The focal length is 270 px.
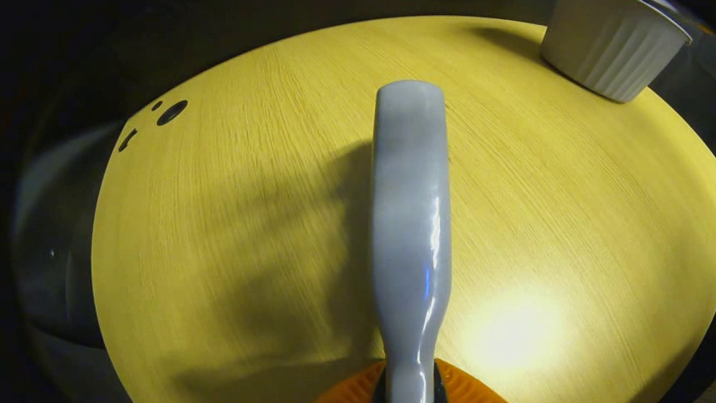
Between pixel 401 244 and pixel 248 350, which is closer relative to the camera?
pixel 401 244

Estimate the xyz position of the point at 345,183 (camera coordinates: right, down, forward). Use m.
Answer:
(-0.009, -0.015, 0.186)

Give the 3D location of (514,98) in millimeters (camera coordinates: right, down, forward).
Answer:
(145, -126, 215)

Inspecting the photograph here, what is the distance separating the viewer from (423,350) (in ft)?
0.26

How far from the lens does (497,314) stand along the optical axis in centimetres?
13.5

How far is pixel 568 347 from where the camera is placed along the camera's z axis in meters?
0.11

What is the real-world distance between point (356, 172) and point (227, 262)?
0.12 meters

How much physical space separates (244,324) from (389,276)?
124 mm

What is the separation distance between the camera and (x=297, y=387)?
0.13 meters

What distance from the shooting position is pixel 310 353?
0.14 meters

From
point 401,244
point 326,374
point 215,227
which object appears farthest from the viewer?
point 215,227

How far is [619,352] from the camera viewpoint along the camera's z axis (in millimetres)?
98

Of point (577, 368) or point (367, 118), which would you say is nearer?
point (577, 368)

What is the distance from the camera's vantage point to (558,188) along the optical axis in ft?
0.55

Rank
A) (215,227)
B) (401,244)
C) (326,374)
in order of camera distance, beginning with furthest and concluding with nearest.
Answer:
(215,227)
(326,374)
(401,244)

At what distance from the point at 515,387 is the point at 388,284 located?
0.14 meters

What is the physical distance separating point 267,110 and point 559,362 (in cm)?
33.3

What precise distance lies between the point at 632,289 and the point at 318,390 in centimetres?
26.3

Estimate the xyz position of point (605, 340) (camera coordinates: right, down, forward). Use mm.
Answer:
(184, 112, 108)

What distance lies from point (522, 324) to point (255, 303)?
0.18 metres

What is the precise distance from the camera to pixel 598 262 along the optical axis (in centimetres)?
13.7

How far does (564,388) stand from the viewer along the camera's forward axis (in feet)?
0.32

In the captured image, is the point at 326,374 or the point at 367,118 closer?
the point at 326,374
